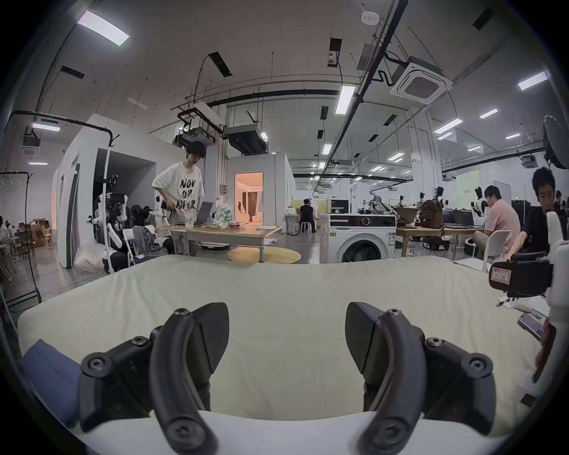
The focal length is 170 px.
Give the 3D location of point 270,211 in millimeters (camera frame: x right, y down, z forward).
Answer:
(-546, -640, 6304)

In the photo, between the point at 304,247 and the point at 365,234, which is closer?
the point at 365,234

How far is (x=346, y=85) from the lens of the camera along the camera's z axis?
7.998 feet

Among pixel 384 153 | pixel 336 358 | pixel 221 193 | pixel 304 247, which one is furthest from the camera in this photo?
pixel 384 153

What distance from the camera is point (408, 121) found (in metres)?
4.268

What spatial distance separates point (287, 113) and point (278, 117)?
488mm

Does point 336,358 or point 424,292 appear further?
point 424,292

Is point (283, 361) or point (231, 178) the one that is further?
point (231, 178)

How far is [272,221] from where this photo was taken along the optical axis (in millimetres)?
6339

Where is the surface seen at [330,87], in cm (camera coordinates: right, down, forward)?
(136.5, -414.7, 374.4)

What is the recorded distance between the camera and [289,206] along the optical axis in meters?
6.976

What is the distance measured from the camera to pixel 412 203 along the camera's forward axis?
5.439 meters

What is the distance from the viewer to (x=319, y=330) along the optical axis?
1.201 ft

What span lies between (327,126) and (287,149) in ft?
7.363

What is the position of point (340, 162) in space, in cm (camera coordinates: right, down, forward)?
(271.8, -318.9, 753.3)

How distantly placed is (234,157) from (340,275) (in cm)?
656.6

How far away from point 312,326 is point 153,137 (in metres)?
5.481

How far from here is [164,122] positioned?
4.257m

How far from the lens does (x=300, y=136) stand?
7.554 meters

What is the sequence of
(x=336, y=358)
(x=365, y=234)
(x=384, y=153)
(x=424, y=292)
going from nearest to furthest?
(x=336, y=358) < (x=424, y=292) < (x=365, y=234) < (x=384, y=153)

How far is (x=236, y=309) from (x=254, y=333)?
126mm

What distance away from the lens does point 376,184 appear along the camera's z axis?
23.748 ft

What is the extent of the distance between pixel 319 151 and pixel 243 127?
14.457 feet
